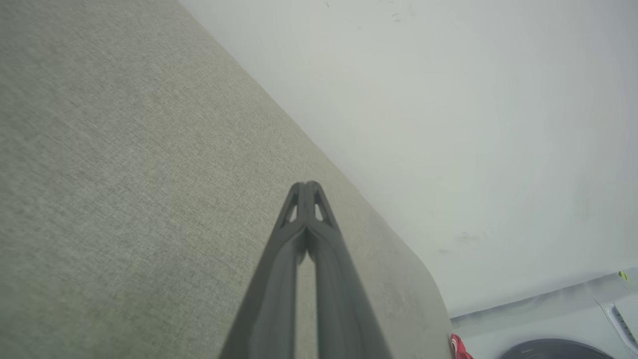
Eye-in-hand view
The camera's distance to the spot at (97, 300) comes out to twelve centimetres.
The spot at (211, 128) and the spot at (64, 68) differ in depth, and the closer of them is the spot at (64, 68).
The spot at (453, 68) sits fifty-three centimetres from the camera.
Seen from the camera, the spot at (128, 155) lies at a depth of seventeen centimetres.
The image puts the spot at (181, 85) at a depth of twenty-four centimetres.
Relative to the camera, the spot at (232, 119) sits at a depth of twenty-seven centimetres.
